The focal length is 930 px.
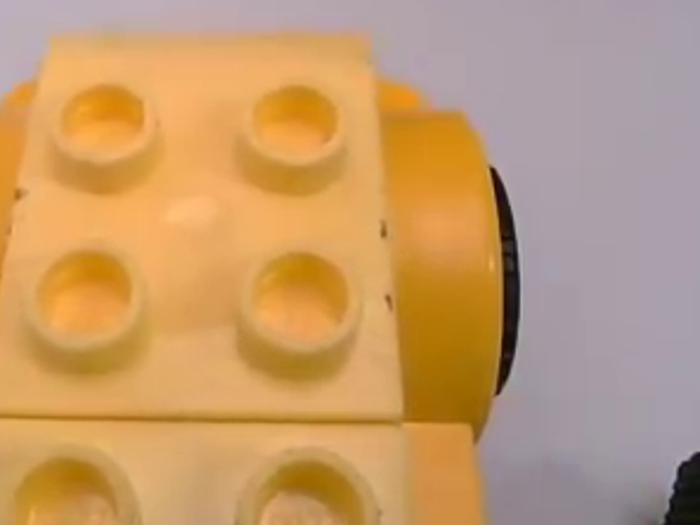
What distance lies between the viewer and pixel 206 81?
0.083m

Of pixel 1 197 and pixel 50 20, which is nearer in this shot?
pixel 1 197

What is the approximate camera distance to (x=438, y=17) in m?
0.142

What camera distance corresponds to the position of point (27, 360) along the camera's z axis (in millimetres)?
69

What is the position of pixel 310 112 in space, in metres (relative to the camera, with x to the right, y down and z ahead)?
(-0.004, -0.014, 0.083)

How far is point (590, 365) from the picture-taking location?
4.64 inches

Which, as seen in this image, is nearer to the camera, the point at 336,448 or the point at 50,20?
the point at 336,448

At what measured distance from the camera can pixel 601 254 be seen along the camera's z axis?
0.412 ft

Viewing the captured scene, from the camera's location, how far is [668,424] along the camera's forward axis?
0.116 metres

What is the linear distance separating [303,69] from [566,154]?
5.8 cm

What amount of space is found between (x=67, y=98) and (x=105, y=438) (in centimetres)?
3.1

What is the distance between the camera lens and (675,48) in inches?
5.66

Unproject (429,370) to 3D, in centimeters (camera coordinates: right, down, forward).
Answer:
(0.7, 1.0, 8.9)

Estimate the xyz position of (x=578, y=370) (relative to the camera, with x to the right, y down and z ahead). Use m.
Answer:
(0.027, 0.013, 0.117)

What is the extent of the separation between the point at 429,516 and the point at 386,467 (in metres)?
0.020

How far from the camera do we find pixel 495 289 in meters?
0.088

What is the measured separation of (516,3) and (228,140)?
0.080 m

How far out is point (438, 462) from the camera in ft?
0.293
